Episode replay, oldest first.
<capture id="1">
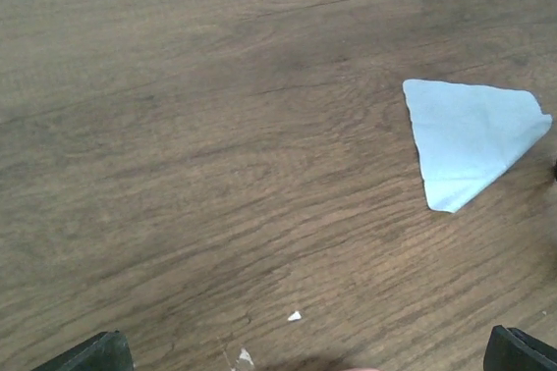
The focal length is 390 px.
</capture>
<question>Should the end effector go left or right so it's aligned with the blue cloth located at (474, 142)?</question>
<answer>Right</answer>
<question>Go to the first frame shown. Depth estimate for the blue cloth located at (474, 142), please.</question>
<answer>0.323 meters</answer>
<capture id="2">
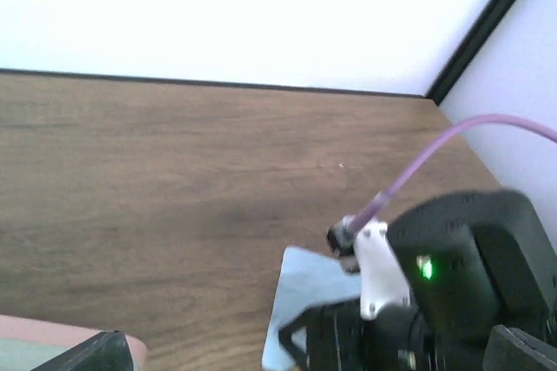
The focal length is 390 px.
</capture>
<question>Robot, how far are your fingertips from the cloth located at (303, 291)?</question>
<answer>0.307 meters</answer>
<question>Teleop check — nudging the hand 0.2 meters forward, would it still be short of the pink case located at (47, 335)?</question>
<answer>No</answer>
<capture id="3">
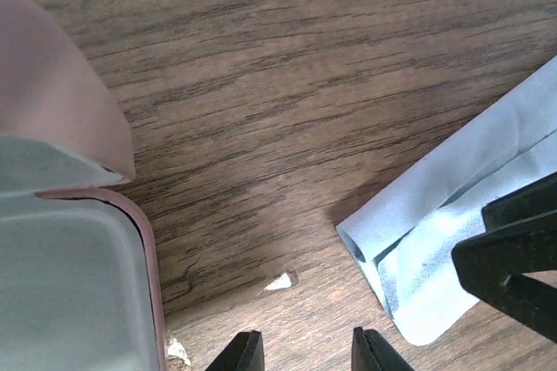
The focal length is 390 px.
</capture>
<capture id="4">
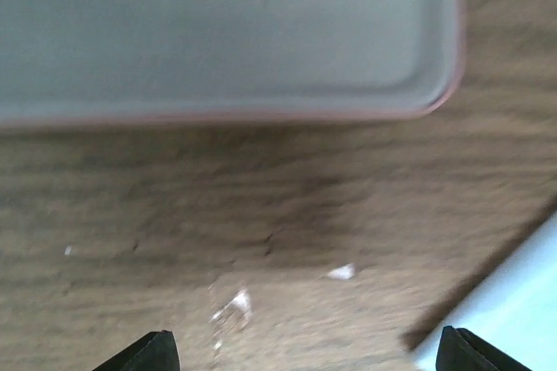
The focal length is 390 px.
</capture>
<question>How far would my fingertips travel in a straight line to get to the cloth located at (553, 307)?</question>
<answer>0.108 meters</answer>
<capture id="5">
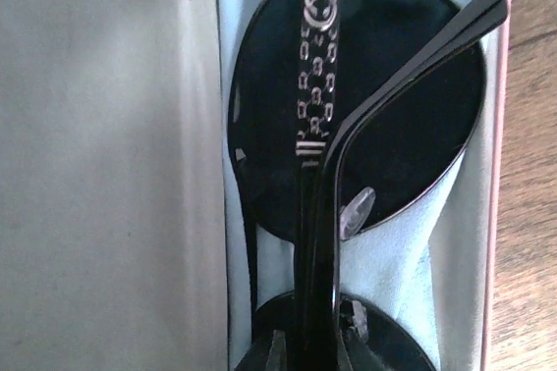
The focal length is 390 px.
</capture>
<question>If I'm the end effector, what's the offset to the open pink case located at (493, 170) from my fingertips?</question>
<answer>0.049 meters to the right / 0.039 meters up / 0.024 meters forward</answer>
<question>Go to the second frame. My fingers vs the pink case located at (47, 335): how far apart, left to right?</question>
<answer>0.153 meters to the left</answer>
